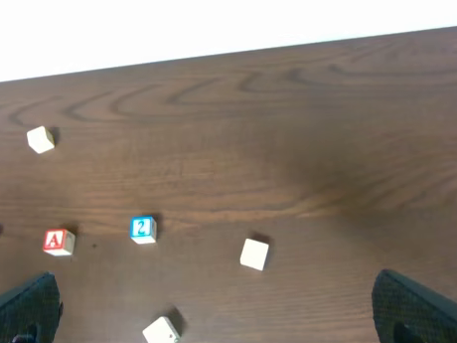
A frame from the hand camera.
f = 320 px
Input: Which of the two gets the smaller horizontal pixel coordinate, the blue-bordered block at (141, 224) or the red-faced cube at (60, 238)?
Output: The red-faced cube.
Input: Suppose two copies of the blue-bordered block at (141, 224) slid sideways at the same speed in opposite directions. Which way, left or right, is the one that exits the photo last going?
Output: Right.
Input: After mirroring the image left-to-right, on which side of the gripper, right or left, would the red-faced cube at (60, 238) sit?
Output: Right.
